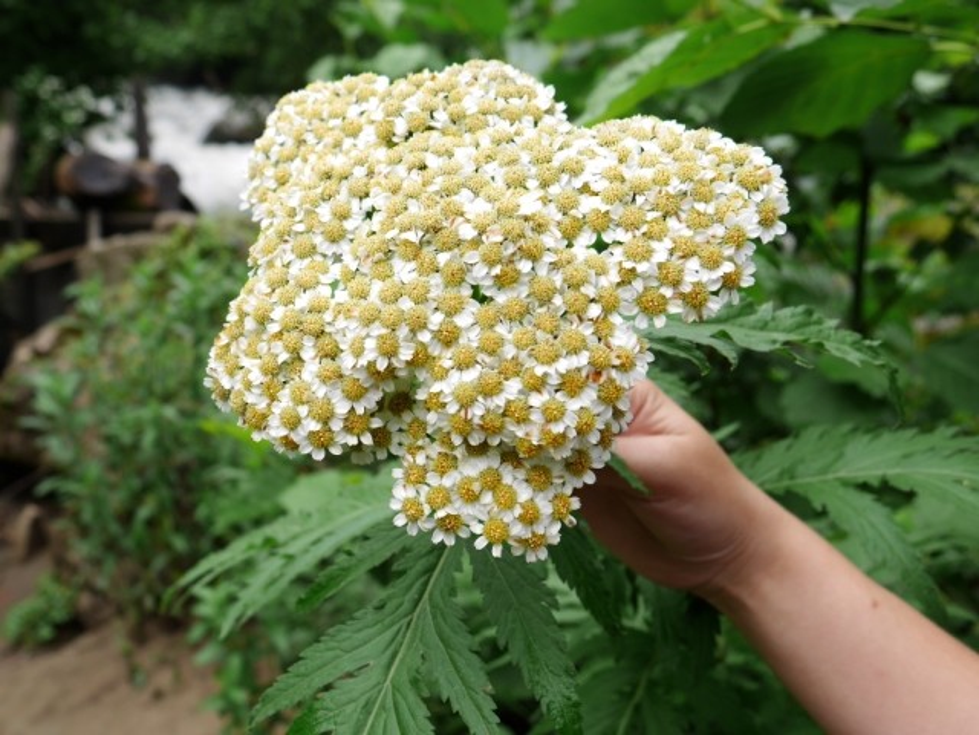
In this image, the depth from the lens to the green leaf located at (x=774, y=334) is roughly 0.630m.
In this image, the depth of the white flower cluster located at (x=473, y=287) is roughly 0.609m.
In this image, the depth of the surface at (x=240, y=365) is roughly 0.620m.
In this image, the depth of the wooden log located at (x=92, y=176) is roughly 4.455m.
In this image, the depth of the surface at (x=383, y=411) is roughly 0.609m.
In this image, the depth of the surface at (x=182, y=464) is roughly 1.831m.
